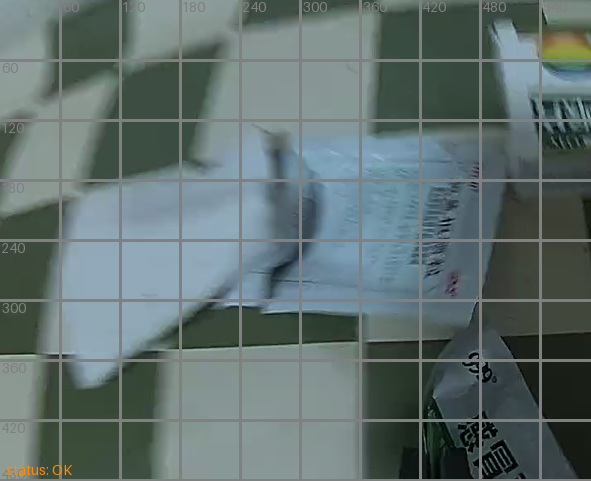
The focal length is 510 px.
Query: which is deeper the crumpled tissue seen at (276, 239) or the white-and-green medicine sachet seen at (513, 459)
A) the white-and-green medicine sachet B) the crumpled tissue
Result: B
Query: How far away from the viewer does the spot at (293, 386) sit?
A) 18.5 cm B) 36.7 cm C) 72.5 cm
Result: A
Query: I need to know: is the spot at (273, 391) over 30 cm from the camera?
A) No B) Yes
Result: A
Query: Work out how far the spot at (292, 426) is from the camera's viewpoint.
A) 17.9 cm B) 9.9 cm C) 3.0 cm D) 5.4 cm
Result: A
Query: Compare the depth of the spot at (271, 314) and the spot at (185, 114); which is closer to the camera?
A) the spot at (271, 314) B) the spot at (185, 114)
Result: A
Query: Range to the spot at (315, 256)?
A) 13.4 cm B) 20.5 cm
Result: B
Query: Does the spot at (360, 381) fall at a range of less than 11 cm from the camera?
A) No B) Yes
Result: A
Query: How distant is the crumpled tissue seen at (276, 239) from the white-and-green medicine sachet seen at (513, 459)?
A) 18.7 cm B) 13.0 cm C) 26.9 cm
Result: B
